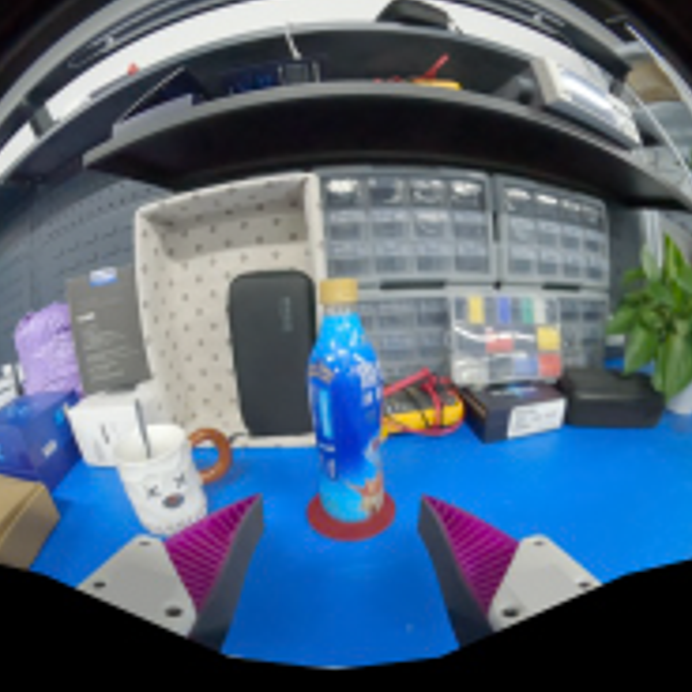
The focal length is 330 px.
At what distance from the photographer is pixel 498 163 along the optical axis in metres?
0.504

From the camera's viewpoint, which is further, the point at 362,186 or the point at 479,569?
the point at 362,186

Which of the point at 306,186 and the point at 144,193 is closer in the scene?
the point at 306,186

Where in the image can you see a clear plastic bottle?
(347, 408)

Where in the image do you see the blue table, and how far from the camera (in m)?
[592,498], 0.245 m

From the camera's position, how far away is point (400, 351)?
19.56 inches

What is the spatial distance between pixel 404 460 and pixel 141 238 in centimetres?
44.5

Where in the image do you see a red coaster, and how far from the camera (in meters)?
(351, 532), 0.264 meters

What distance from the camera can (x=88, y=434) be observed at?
356 millimetres

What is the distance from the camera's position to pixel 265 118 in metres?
0.328

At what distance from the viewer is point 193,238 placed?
42.8 centimetres

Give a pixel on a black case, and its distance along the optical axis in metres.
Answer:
(517, 411), 0.385 metres

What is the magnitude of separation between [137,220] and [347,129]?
0.316 m

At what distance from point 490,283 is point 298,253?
0.959ft

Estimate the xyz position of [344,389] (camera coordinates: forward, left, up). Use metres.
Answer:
(0.238, 0.001, -0.031)

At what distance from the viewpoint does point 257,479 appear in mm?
357

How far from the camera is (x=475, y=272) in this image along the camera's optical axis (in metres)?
0.468

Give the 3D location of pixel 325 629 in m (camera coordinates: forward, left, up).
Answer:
(0.163, 0.013, -0.196)

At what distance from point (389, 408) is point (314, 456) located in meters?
0.125

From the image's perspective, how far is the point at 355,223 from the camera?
17.69 inches

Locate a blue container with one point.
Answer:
[24,445]

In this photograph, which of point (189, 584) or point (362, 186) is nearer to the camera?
point (189, 584)

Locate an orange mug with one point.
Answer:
(212,449)
